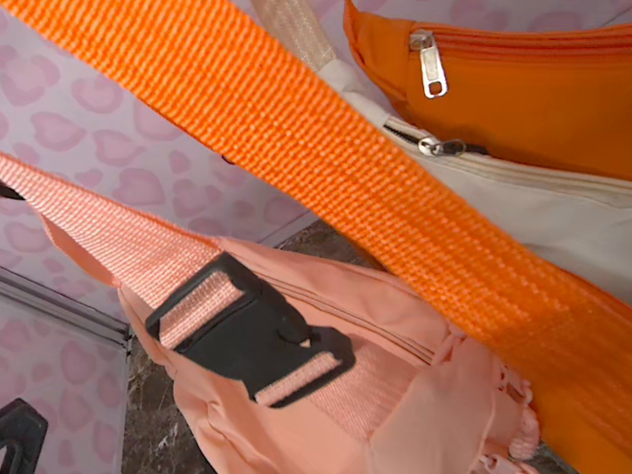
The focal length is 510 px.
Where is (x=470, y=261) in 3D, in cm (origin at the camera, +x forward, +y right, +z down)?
(10.5, 2.8, 0.4)

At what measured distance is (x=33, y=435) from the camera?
22.1 centimetres

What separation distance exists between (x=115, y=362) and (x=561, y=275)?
31.12 inches

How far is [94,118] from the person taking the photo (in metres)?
0.696

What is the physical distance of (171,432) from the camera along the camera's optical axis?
685 millimetres

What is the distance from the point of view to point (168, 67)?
8.8 centimetres

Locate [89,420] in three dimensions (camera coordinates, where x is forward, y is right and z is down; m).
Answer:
(0.736, -0.340, 0.254)

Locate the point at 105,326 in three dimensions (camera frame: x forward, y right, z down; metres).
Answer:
(0.785, -0.339, 0.132)

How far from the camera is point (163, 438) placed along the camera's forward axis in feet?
2.277

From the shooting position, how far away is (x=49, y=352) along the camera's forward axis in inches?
27.15

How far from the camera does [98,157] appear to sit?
2.425ft

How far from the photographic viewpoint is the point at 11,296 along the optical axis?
67.3 centimetres

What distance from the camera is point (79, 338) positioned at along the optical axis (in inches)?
28.92
